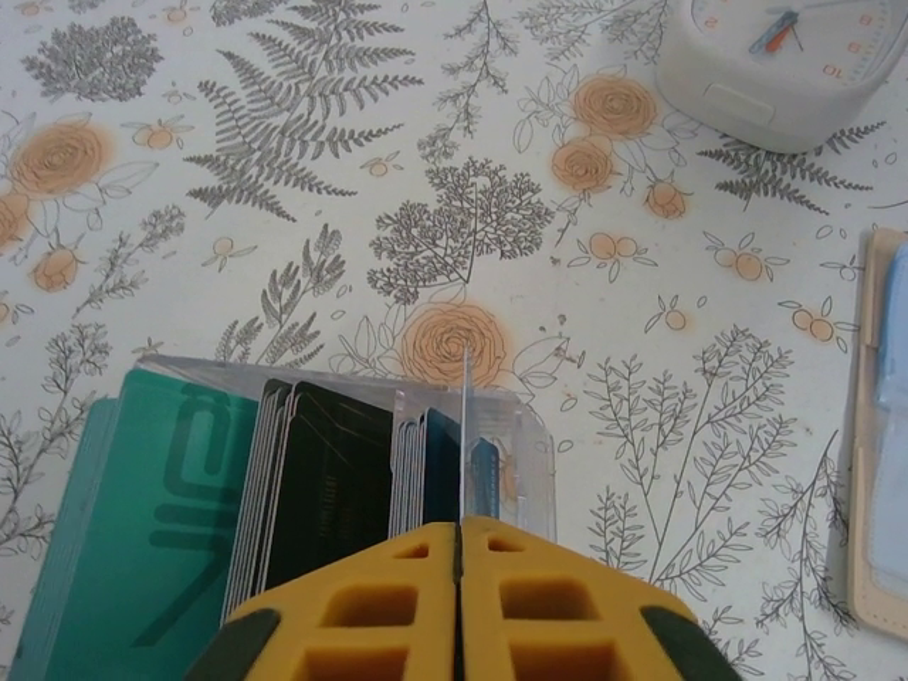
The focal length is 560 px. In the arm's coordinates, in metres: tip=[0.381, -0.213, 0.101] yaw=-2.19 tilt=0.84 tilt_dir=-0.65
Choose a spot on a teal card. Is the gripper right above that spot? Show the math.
Teal card: at (149, 580)
Going straight down, the gripper lands at: (450, 563)
Offset right in the image ≈ -0.068 m
Offset up in the image ≈ -0.004 m
Image right, in the arm's axes = (cos(yaw), sin(yaw)) = (cos(-2.19), sin(-2.19)) = (-0.580, -0.814)
Image up, in the arm's axes = (-sin(yaw), cos(yaw)) = (0.814, -0.580)
Move = offset right × image right + offset up × image up = -0.068 × (-0.580, -0.814) + (-0.004) × (0.814, -0.580) = (0.036, 0.058) m
Target = tip + move = (0.381, -0.213) + (0.036, 0.058) = (0.417, -0.155) m
Length of the move = √(0.036² + 0.058²) = 0.068 m
Lined up (within 0.02 m)? 0.068 ≥ 0.02, so no
